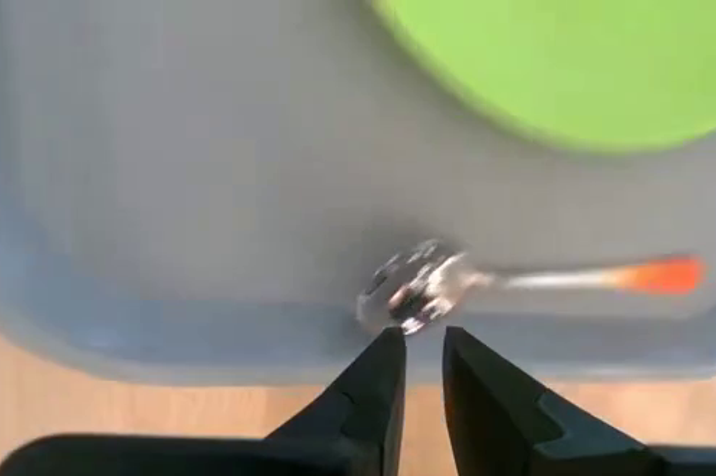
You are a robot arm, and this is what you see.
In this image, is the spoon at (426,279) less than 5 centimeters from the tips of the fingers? No
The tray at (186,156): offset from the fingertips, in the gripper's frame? Left by 0.068 meters, up by 0.038 meters, forward by 0.048 meters
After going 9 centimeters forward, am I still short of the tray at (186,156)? No
